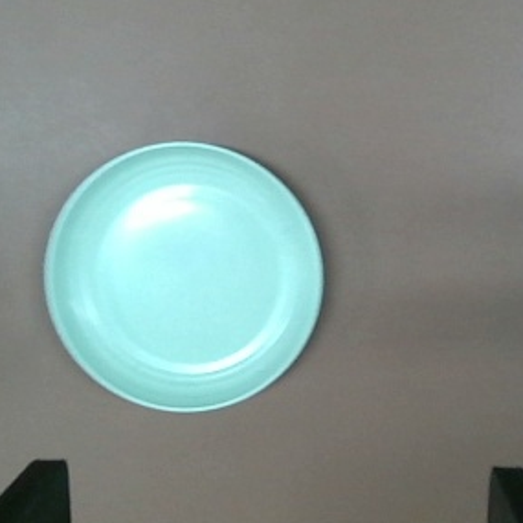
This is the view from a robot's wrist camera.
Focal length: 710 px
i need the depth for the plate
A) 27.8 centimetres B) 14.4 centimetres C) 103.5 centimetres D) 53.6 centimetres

D

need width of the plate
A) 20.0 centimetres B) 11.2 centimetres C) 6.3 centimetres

A

